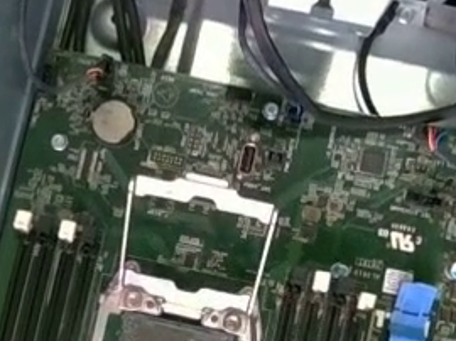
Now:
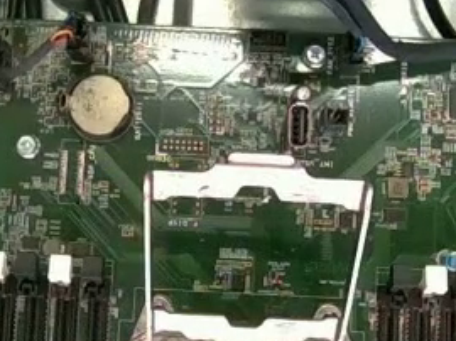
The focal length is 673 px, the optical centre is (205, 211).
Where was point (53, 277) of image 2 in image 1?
[61, 235]
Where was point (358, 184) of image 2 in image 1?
[270, 208]
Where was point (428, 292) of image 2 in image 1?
[315, 289]
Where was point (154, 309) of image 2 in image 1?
[126, 269]
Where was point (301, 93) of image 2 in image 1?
[253, 137]
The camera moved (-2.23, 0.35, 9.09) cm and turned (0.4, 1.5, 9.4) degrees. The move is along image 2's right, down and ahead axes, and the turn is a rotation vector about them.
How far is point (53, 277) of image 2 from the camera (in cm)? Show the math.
Same point in image 1: (61, 235)
Lens distortion: small
Corrected for the turn = (61, 235) rotated by (-0.4, -1.5, -9.4) degrees = (49, 265)
Disparity in y = 265 - 277 = -12 px
Pixels from centre = 265 - 211 = 54 px
Depth = (focal length * move down - pixels from centre * move ahead) / disparity = (673 * 0.35 - 54 * 9.09) / (-12) = (235.55 - 490.86) / (-12) = -255.31 / (-12) = 21.3 cm
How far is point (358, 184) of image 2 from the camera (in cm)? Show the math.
Same point in image 1: (270, 208)
Lens distortion: small
Corrected for the turn = (270, 208) rotated by (-0.4, -1.5, -9.4) degrees = (251, 204)
Disparity in x = 251 - 358 = -107 px
Pixels from centre = 251 - 205 = 46 px
Depth = (focal length * move right - pixels from centre * move ahead) / disparity = (673 * (-2.23) - 46 * 9.09) / (-107) = (-1500.79 - 418.14) / (-107) = -1918.93 / (-107) = 17.9 cm
